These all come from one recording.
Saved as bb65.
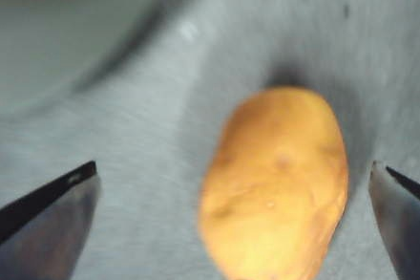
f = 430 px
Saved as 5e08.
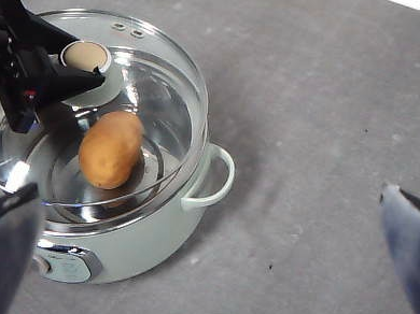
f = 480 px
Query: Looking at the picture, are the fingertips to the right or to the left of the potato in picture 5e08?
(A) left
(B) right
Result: (B) right
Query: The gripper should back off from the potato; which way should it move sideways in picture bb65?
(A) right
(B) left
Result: (B) left
